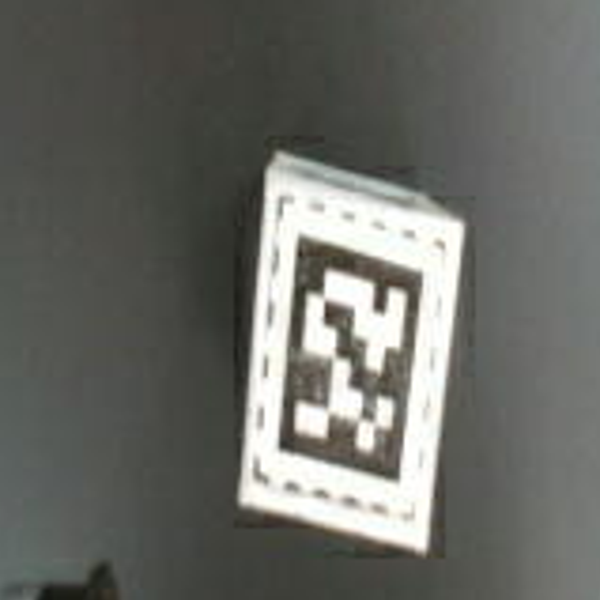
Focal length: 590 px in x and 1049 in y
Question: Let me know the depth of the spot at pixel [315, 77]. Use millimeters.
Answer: 118

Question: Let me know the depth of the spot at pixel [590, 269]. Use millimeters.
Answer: 122

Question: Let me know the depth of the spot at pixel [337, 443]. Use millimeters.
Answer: 95

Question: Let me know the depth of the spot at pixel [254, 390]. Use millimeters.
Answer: 94

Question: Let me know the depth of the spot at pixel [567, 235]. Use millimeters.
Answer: 122

